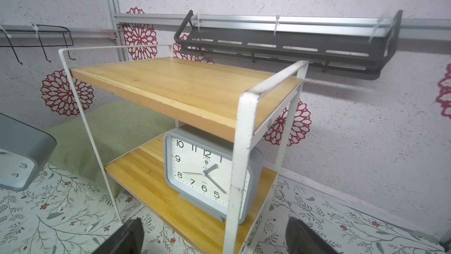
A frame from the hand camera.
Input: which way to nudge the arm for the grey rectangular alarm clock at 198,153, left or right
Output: Relative to the gripper, the grey rectangular alarm clock at 198,153 is on the left.
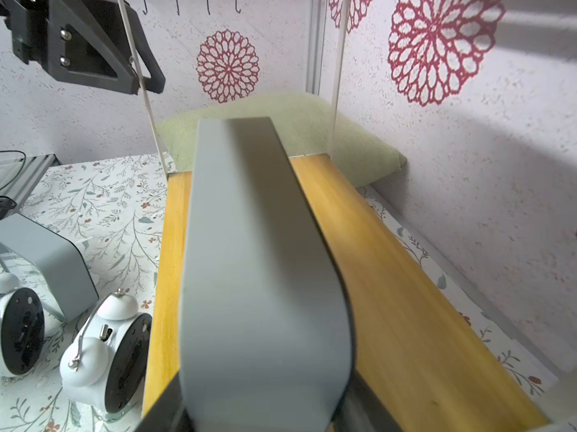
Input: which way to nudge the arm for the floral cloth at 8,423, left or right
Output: Relative to the gripper, the floral cloth at 8,423 is on the left.
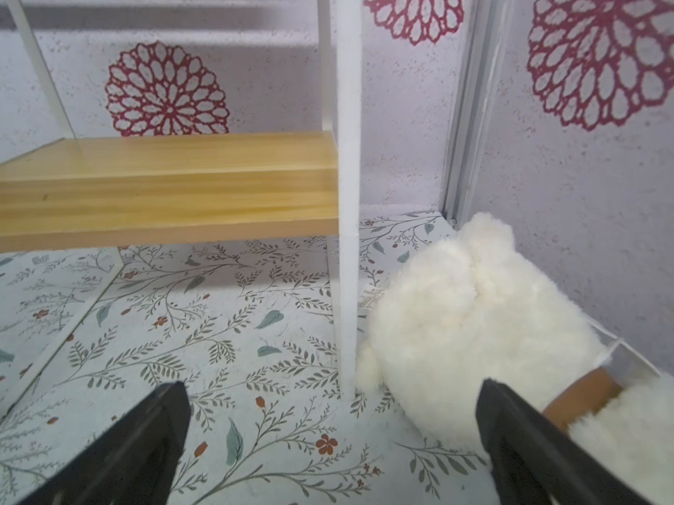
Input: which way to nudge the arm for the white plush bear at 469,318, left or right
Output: Relative to the gripper, the white plush bear at 469,318 is on the right.
